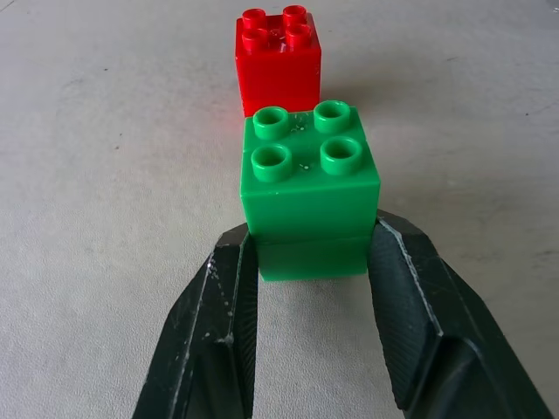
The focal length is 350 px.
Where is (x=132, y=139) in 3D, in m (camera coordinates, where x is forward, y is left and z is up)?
(0.164, 0.071, 0.034)

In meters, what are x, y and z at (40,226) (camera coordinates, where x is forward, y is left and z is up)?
(0.137, 0.096, -0.007)

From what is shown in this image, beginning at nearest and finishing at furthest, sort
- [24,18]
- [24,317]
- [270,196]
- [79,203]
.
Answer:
1. [270,196]
2. [24,317]
3. [79,203]
4. [24,18]

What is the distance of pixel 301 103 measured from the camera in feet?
0.469

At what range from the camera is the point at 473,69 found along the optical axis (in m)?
0.179

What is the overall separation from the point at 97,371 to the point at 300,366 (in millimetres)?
62

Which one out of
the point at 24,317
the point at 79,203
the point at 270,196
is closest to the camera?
the point at 270,196

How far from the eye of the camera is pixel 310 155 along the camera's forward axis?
0.286ft

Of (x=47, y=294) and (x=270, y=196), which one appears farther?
(x=47, y=294)

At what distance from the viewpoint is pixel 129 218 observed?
0.447 ft

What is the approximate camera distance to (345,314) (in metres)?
0.103

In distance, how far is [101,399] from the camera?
0.326ft

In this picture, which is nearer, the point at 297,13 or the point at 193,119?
the point at 297,13

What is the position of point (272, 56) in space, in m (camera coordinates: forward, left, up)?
(0.127, 0.003, 0.057)

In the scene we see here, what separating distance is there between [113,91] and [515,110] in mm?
204

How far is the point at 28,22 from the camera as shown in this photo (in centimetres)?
24.0

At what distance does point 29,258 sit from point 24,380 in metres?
0.045

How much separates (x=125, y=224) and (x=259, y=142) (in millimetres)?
73

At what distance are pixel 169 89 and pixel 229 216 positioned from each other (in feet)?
0.311

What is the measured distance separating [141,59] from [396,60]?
0.484 ft

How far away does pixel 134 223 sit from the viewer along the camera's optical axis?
135 millimetres

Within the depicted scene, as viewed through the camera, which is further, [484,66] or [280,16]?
[484,66]

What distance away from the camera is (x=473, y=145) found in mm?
148
